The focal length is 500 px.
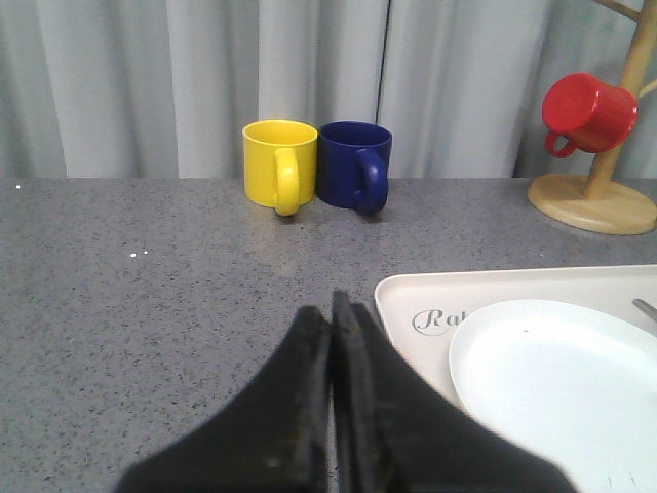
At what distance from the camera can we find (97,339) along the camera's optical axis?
388 mm

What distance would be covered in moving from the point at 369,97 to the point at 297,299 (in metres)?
0.30

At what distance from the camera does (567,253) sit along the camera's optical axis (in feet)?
1.75

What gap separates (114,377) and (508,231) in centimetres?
42.6

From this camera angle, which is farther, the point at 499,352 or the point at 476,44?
the point at 476,44

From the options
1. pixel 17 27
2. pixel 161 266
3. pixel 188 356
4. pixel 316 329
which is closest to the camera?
pixel 316 329

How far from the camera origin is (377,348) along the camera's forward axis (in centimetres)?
9.6

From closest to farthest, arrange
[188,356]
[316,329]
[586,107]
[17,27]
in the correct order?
1. [316,329]
2. [188,356]
3. [586,107]
4. [17,27]

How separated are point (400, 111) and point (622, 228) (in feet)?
0.96

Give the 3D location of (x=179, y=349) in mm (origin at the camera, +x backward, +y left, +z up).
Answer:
(-383, 114, -95)

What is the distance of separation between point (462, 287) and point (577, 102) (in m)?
0.23

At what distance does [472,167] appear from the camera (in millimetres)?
698

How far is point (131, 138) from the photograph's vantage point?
644 millimetres

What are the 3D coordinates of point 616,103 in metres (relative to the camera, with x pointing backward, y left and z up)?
(-0.520, -0.294, 0.123)

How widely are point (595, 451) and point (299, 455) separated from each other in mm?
332

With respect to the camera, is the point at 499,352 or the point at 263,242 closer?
the point at 499,352

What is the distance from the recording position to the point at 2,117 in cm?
62.7

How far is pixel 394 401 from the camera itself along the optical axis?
77mm

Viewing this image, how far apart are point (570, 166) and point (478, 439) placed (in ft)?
2.41

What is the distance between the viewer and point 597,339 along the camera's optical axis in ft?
1.33

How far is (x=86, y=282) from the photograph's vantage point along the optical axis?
0.45 meters

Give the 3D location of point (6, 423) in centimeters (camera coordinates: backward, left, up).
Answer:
(-31.9, 20.4, -12.6)
